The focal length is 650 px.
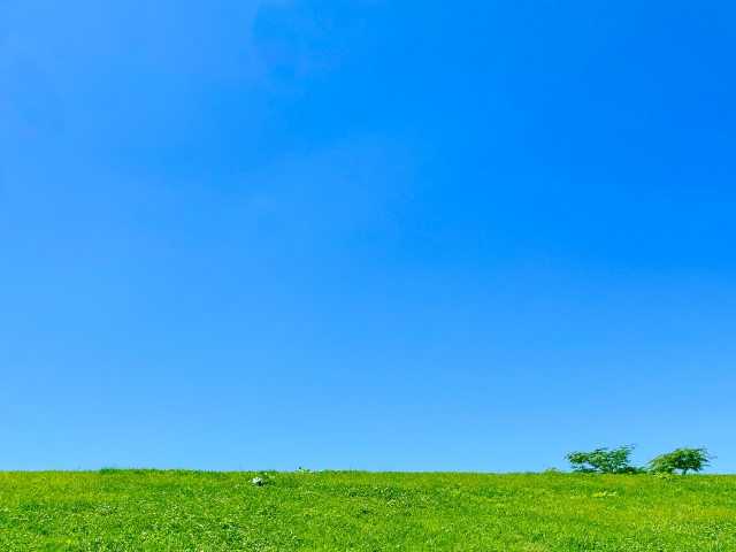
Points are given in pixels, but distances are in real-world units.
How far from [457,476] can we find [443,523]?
636cm

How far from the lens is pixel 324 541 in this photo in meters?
17.5

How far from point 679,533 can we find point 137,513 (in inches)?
624

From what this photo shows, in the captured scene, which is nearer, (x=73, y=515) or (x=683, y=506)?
(x=73, y=515)

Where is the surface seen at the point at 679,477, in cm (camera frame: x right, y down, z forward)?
(1283, 832, 2700)

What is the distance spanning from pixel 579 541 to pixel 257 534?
8.92 m

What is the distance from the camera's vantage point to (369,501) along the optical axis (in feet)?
70.5

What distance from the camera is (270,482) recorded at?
76.7 feet

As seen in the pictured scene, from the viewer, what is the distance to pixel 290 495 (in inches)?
857

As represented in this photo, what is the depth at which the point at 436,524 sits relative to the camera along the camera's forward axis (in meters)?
19.3

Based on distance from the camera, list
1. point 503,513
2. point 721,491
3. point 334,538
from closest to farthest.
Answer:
point 334,538
point 503,513
point 721,491

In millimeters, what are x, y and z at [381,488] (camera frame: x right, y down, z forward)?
(465, 7465, 23031)

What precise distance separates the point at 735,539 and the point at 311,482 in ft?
44.1

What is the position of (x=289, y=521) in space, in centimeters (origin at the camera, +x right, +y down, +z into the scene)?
(-229, 714, 1903)

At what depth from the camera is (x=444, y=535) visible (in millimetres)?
18328

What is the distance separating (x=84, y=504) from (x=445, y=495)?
11645 mm

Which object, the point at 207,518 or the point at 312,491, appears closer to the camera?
the point at 207,518

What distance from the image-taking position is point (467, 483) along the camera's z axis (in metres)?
24.4

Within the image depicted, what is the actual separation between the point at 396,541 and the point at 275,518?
12.4ft

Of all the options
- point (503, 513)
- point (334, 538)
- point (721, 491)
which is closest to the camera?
point (334, 538)

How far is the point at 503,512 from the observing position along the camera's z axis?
21.1 metres

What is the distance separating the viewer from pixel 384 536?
18.1 meters

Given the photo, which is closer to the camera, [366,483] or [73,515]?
[73,515]
